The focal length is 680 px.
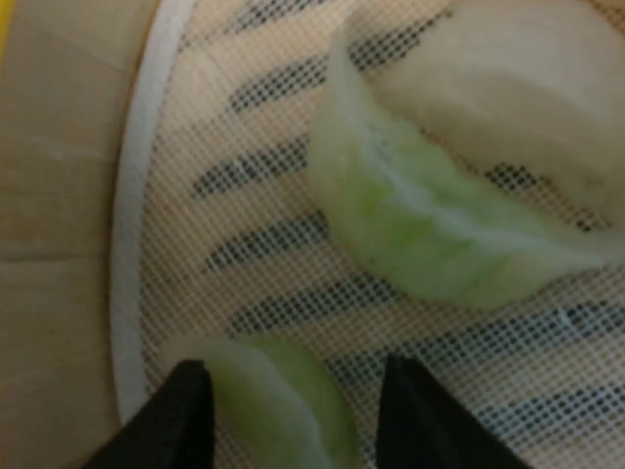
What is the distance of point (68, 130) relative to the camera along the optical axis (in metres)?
0.101

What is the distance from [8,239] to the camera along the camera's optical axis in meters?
0.092

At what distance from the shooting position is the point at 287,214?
0.113 m

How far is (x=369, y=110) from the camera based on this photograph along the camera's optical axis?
0.321 feet

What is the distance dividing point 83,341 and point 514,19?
0.081 m

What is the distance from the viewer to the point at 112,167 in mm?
113

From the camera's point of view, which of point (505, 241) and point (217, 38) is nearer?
point (505, 241)

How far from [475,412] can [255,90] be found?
6.4 centimetres

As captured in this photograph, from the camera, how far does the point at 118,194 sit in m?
0.115

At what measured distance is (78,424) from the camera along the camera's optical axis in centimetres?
10.5

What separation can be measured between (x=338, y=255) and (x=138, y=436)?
0.140 feet

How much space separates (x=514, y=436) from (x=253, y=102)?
69mm

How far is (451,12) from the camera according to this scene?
107 millimetres

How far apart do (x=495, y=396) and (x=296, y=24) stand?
6.8 cm

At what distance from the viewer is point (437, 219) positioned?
0.311 feet

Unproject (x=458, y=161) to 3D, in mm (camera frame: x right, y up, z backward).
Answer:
(23, 11, -107)

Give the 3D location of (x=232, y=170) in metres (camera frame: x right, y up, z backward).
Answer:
(-0.014, 0.011, -0.115)

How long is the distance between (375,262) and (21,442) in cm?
5.6

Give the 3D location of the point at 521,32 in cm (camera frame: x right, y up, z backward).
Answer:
(3.0, 2.9, -9.9)
